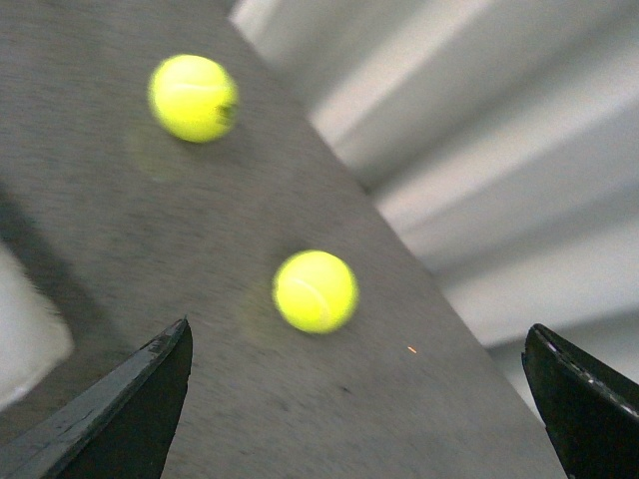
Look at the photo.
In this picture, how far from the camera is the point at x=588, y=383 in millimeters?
78
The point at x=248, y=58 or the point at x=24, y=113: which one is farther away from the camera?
point at x=248, y=58
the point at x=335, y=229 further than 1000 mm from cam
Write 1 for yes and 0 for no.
0
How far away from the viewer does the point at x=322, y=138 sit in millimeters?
505
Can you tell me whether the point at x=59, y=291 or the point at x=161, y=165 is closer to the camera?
point at x=59, y=291
